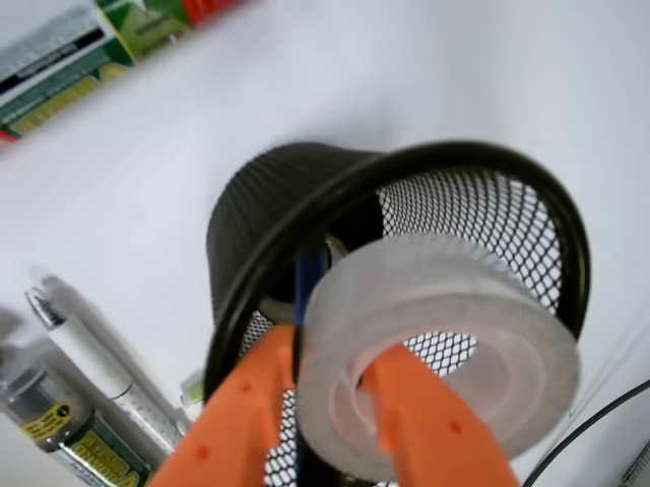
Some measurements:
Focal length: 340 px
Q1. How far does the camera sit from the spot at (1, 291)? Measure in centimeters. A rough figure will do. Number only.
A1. 12

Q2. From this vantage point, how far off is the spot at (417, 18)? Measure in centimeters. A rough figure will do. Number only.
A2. 16

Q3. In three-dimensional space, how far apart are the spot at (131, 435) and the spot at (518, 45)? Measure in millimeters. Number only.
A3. 273

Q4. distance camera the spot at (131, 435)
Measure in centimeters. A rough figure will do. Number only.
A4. 16

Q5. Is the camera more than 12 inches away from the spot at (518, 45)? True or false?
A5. false

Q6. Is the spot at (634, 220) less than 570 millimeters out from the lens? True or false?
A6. true

